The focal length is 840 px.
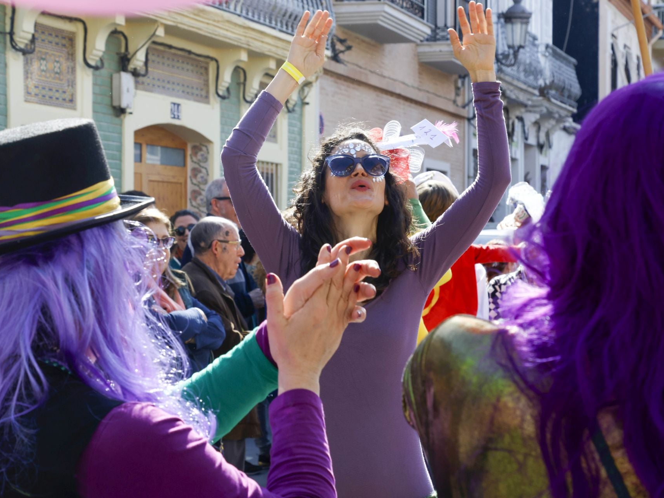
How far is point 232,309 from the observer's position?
5.23 meters

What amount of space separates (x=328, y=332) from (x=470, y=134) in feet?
56.2

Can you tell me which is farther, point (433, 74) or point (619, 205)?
point (433, 74)

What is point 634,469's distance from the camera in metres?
1.05

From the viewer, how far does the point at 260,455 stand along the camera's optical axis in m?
6.37

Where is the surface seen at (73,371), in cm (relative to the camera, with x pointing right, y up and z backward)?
(-43, -20, -139)

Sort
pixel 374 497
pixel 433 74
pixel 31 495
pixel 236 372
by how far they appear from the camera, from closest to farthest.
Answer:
pixel 31 495
pixel 236 372
pixel 374 497
pixel 433 74

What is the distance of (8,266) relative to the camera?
55.3 inches

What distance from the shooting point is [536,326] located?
118 centimetres

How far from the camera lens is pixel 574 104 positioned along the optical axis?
23.6 metres

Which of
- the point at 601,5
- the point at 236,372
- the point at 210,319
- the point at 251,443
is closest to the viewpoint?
the point at 236,372

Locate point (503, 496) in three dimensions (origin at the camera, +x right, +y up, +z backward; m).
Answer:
(0.23, -0.33, -1.14)

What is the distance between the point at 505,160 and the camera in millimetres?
2611

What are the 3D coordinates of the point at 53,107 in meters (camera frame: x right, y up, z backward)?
(-2.77, 1.41, -8.40)

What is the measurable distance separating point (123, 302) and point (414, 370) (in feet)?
1.85

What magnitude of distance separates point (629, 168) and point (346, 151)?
6.00 ft

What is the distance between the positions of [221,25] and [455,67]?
721 cm

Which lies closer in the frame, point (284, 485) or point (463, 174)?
point (284, 485)

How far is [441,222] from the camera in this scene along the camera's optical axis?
8.67ft

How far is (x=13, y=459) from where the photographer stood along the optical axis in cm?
128

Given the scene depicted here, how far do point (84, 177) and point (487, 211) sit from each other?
58.5 inches

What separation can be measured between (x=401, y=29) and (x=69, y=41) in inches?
256

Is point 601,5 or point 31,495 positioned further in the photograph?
point 601,5
